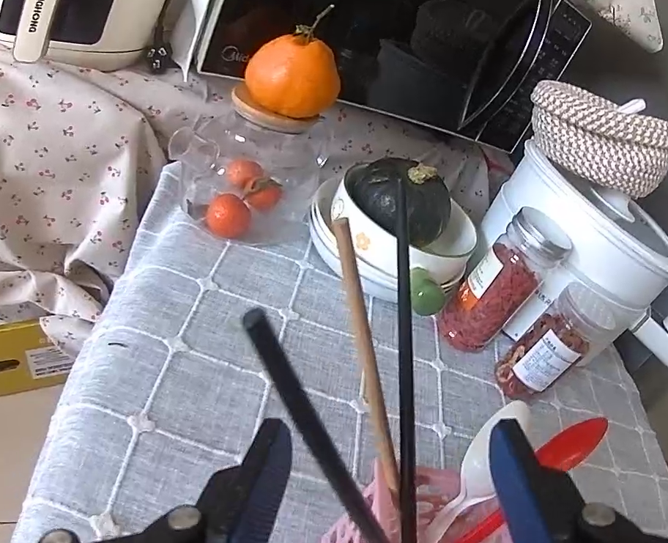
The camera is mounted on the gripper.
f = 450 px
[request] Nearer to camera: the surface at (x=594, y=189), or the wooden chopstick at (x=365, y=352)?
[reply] The wooden chopstick at (x=365, y=352).
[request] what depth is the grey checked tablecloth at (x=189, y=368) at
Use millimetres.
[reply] 296mm.
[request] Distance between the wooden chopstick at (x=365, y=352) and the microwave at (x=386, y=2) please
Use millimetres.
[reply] 400mm.
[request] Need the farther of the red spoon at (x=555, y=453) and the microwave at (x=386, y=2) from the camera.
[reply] The microwave.
